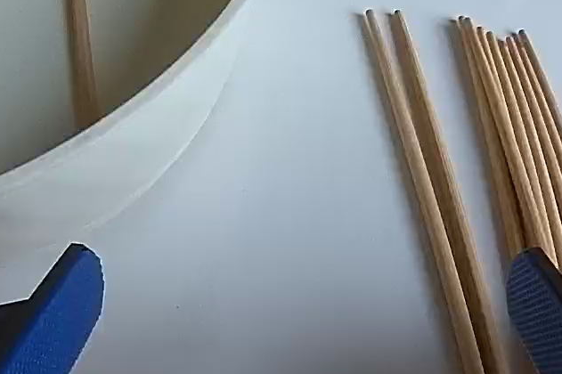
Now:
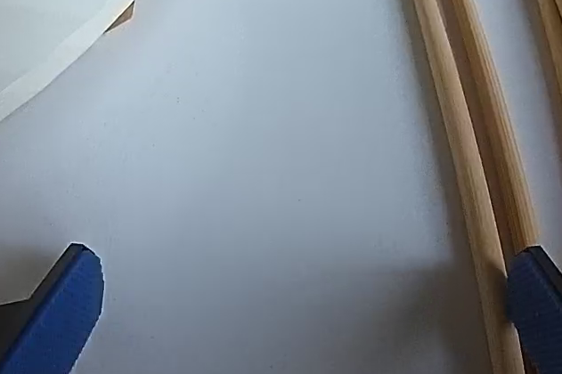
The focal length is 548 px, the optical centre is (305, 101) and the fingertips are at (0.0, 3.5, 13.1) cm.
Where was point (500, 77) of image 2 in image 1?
[455, 174]
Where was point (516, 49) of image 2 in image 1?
[464, 149]
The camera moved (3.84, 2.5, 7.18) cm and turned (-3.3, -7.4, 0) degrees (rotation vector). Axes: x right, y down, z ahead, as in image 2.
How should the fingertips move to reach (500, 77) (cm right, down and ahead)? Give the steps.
In image 1: (455, 174)
Lens distortion: small
With the camera's turn undone = (455, 174) rotated by (3.3, 7.4, 0) degrees = (533, 145)
Parallax in y = 145 − 77 = 68 px
Pixels from centre = 145 − 101 = 44 px
Depth = (focal length × move down − pixels from centre × move ahead) ÷ parallax = (548 × 2.5 − 44 × 7.18) ÷ 68 = (1370 − 315.92) ÷ 68 = 1054.08 ÷ 68 = 15.5 cm
Right of the camera ≈ 5.7 cm
Down from the camera ≈ -0.7 cm
Offset = (right, down, depth) − fingertips = (5.7, -0.7, 15.5) − (0.0, 3.5, 13.1) = (5.7, -4.2, 2.4) cm
Would the fingertips close on that exact spot? no
